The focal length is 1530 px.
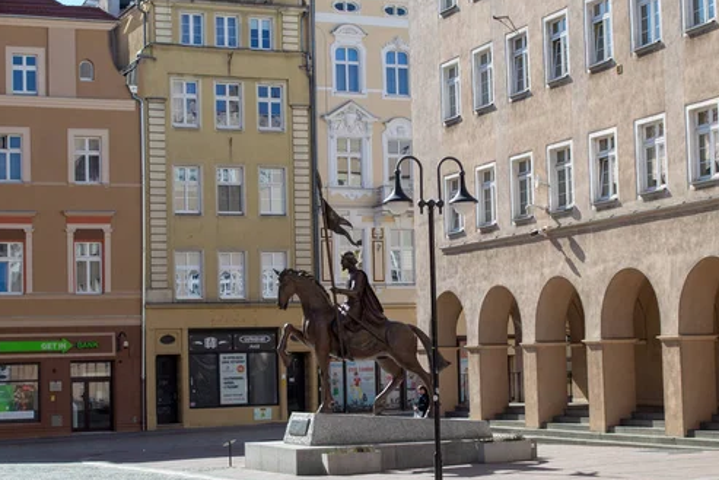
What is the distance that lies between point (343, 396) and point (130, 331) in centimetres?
881

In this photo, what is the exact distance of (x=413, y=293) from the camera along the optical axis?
2293 inches

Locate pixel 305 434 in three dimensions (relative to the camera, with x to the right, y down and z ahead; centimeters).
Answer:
(-98, 353, 2775)

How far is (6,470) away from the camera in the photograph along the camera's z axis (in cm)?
3273

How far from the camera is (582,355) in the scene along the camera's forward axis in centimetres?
4552

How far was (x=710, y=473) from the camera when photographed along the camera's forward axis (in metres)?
24.5

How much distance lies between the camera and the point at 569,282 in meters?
37.8

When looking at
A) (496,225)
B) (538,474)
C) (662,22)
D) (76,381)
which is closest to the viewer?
(538,474)

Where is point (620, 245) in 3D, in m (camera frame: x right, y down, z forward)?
(6.03, 0.13, 35.26)

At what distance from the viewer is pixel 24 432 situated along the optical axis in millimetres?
50585

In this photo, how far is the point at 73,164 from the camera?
173ft

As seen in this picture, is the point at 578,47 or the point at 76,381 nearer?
the point at 578,47

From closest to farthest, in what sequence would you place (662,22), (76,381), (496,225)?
(662,22) → (496,225) → (76,381)

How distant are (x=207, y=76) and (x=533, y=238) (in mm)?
20120

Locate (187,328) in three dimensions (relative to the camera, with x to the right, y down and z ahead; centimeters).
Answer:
(-608, 314, 5387)

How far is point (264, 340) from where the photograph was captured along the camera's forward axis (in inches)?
2174

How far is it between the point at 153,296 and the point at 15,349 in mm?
5259

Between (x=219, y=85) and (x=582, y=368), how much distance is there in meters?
18.2

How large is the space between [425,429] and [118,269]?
26.6 metres

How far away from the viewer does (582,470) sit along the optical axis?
26419 millimetres

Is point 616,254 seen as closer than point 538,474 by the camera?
No

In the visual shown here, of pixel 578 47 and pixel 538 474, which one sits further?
pixel 578 47

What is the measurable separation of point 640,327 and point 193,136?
20.4 metres
